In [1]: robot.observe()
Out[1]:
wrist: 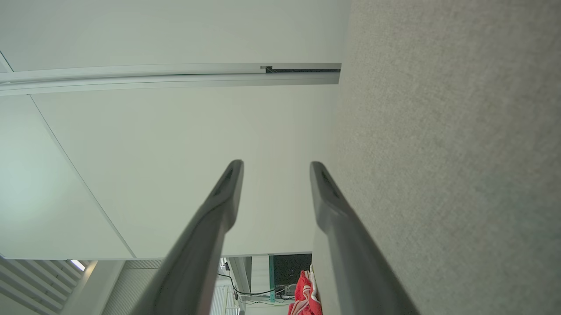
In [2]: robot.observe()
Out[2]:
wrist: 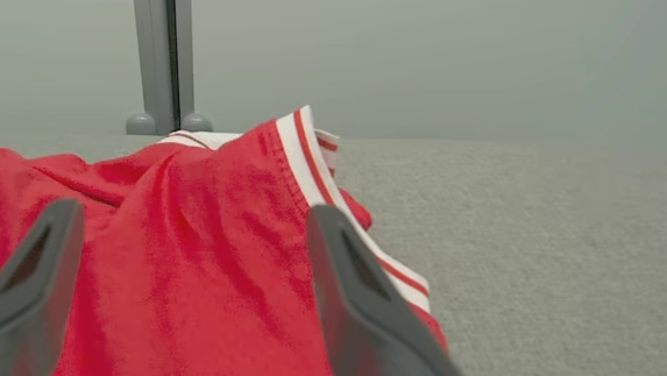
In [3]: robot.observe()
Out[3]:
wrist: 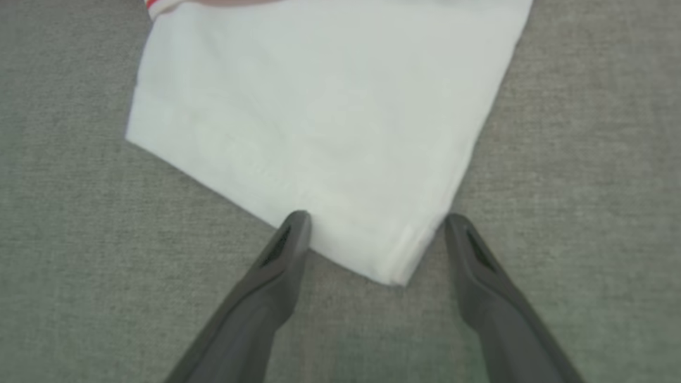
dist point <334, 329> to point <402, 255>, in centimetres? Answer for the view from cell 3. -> ~2.8 cm
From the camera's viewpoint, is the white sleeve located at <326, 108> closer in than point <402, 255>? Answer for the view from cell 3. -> no
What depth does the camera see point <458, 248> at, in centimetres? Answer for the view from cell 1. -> ~13.1 cm
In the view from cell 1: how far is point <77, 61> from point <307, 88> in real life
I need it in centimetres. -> ~70.2 cm
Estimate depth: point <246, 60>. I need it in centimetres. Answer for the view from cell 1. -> ~62.8 cm
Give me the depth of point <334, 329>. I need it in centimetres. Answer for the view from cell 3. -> ~9.6 cm
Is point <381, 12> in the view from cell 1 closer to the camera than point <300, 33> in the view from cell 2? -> yes
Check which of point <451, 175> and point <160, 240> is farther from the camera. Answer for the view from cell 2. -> point <451, 175>
